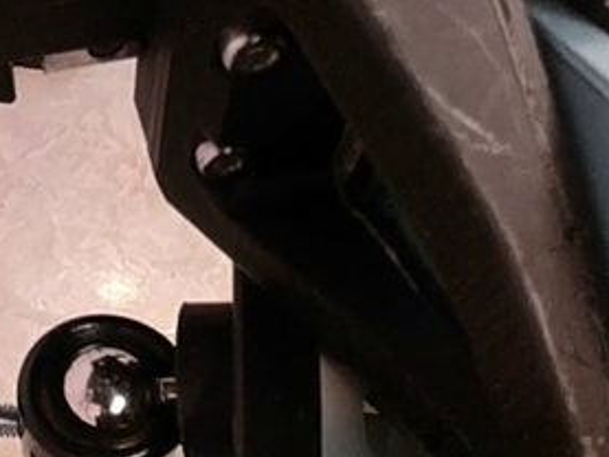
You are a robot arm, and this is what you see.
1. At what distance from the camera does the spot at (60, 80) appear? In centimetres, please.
Around 46.7 cm.
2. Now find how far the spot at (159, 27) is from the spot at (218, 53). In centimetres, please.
I get 1.7 cm.
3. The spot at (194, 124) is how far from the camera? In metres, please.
About 0.089 m.
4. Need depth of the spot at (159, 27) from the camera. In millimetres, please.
Depth: 88 mm.
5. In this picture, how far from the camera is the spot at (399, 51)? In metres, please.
It's roughly 0.058 m from the lens.
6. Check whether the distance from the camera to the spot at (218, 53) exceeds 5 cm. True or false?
true
